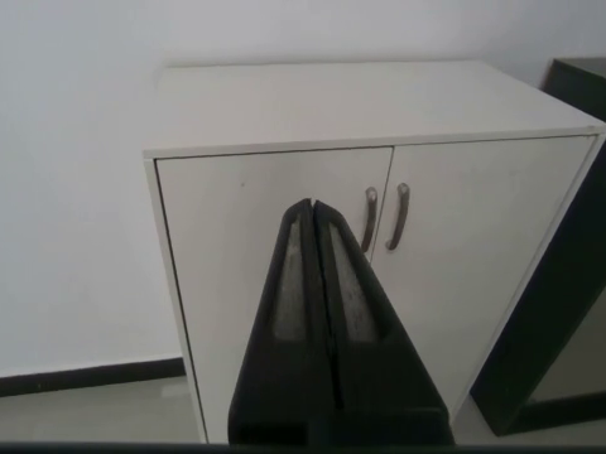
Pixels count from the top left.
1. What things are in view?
White cabinet, wall, floor, dark baseboard, dark object at right, black gripper
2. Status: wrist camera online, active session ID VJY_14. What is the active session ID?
The active session ID is VJY_14.
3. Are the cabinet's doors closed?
Yes, the cabinet's doors are closed.
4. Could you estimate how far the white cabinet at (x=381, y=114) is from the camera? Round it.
17 in
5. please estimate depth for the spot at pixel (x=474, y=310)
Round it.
24 in
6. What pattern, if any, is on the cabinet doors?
None, they are plain
